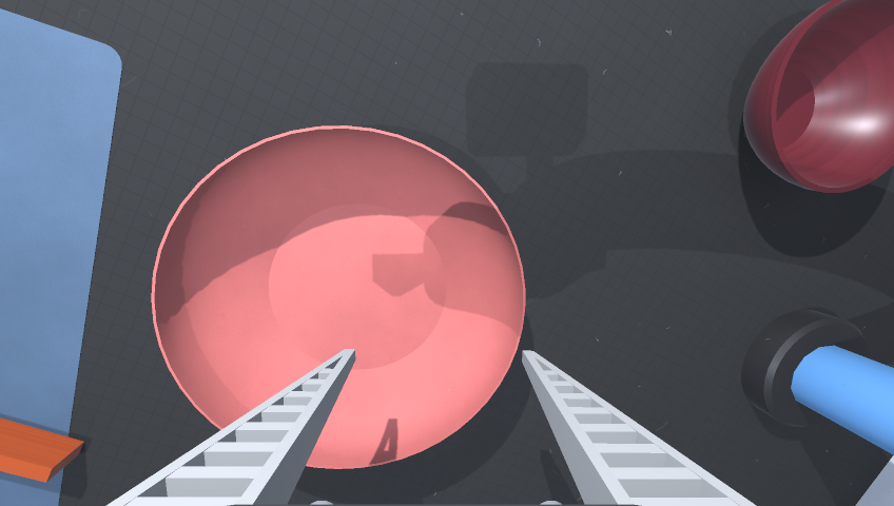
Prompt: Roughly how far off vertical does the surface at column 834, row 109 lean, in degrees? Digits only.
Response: 44

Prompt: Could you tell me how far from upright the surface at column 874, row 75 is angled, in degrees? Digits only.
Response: 34

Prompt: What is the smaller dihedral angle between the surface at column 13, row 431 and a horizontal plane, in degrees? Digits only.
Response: 90

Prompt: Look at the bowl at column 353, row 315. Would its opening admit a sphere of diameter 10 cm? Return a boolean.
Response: true

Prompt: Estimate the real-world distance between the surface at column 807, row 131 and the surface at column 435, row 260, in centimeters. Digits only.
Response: 26

